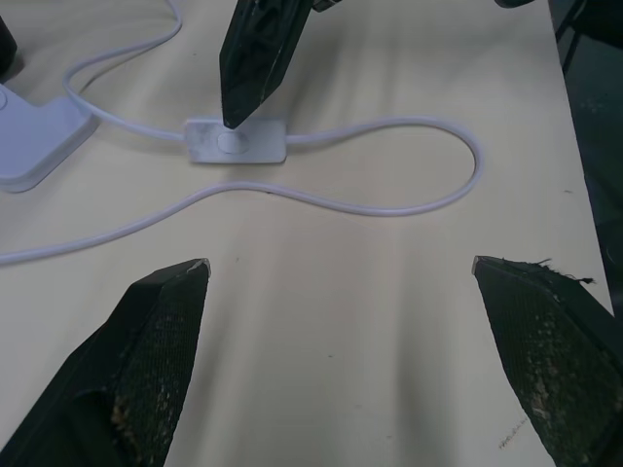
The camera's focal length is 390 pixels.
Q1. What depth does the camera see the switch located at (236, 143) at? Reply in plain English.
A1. The camera is separated from the switch located at (236, 143) by 215 mm.

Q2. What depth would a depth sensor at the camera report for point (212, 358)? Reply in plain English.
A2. Point (212, 358) is at a depth of 161 mm.

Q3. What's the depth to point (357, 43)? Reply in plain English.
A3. From the lens, point (357, 43) is about 303 mm away.

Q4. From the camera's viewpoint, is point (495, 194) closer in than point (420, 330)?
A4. no

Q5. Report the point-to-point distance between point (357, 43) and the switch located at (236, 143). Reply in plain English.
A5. The segment joining point (357, 43) and the switch located at (236, 143) has a length of 156 mm.

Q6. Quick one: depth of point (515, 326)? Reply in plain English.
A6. In camera coordinates, point (515, 326) has a depth of 83 mm.

